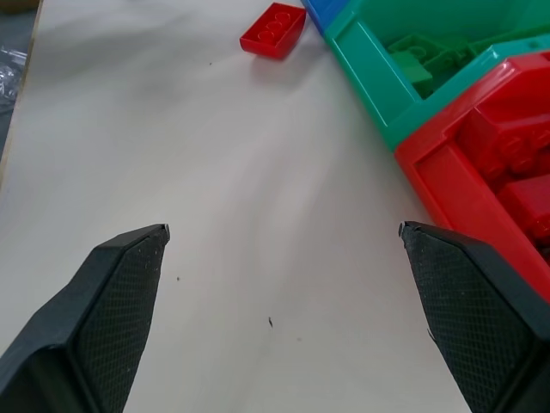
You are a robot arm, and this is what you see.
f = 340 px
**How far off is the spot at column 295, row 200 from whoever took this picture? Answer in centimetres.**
Somewhere near 21 cm.

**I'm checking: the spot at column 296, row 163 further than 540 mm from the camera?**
no

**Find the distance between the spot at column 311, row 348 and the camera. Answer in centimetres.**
Roughly 16 cm from the viewpoint.

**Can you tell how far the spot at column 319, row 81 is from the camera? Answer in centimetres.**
About 28 cm from the camera.

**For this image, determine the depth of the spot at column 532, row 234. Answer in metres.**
Approximately 0.15 m.

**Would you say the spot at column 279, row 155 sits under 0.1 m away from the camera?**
no

